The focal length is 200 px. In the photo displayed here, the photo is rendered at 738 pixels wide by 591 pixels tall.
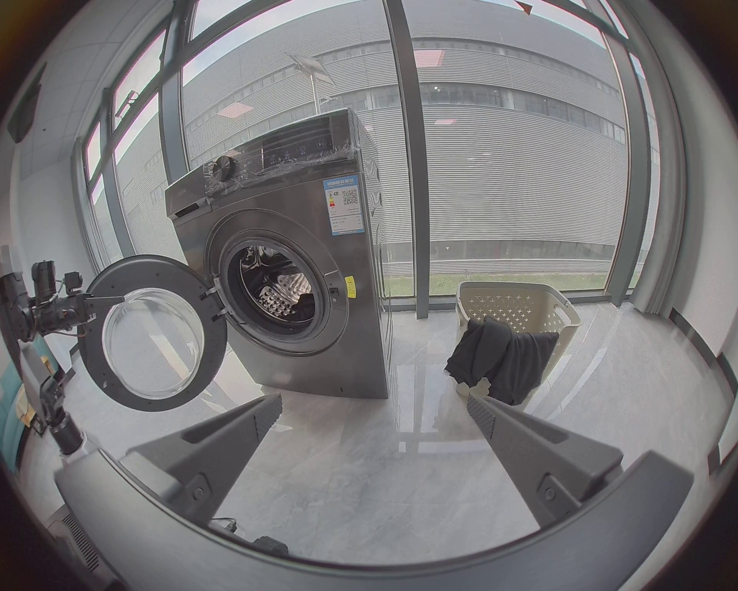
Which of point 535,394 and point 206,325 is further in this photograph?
point 535,394

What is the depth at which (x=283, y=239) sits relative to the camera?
16.73 inches

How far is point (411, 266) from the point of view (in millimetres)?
1086

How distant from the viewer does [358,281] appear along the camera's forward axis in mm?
448

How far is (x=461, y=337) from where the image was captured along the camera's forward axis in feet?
1.858

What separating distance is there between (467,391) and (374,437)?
1.176ft

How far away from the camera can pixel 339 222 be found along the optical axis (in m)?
0.383

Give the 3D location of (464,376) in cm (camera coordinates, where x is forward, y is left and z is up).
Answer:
(53.6, -28.5, -24.1)

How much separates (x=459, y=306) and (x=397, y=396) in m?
0.409

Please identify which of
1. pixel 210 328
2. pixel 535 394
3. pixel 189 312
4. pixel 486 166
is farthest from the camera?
pixel 486 166

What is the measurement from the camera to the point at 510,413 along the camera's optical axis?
71 mm

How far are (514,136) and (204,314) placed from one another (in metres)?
1.456

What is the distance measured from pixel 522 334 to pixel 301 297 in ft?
2.317

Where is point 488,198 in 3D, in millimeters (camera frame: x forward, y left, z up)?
(850, -599, 483)

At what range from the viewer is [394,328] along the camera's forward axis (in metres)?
1.054

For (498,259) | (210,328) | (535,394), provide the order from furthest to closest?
(498,259) → (535,394) → (210,328)

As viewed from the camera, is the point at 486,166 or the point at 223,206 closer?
the point at 223,206

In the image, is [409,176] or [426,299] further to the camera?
[426,299]

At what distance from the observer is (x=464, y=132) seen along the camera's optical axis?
0.709 m

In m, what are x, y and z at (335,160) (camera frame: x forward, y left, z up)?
(0.318, 0.061, 0.245)

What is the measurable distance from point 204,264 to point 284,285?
280 mm

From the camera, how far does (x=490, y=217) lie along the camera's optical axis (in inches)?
35.22

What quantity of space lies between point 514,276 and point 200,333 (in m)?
1.495
